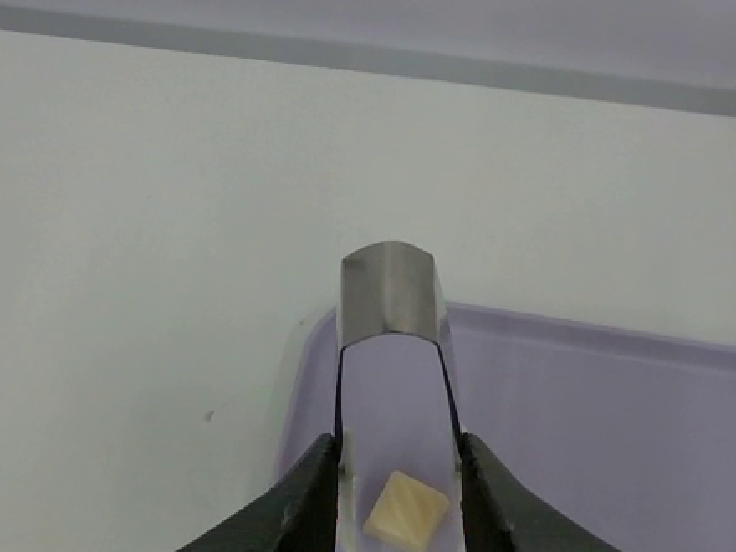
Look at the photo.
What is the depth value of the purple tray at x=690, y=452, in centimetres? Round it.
27 centimetres
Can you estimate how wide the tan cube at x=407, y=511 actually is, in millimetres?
24 millimetres
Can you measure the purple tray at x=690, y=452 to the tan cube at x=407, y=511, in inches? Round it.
5 inches
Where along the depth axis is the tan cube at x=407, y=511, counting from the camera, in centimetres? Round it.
25 centimetres
